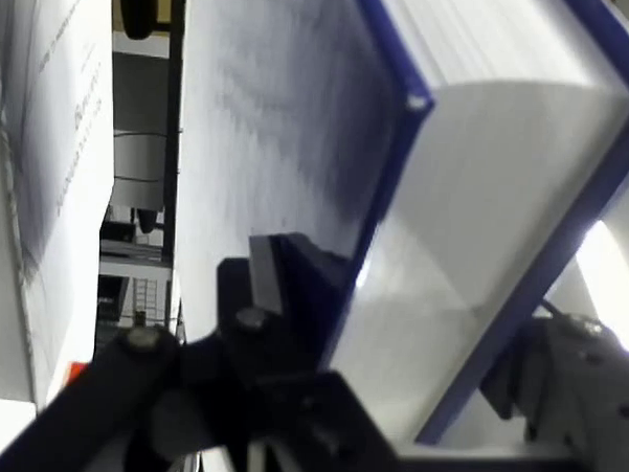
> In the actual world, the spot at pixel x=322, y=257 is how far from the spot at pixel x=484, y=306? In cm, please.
2.6
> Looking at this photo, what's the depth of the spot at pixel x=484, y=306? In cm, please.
12.5
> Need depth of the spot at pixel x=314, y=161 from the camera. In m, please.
0.127
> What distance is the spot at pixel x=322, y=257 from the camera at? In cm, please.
12.6
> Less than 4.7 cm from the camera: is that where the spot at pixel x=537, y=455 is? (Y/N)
N
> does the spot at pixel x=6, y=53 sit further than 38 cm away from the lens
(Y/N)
N
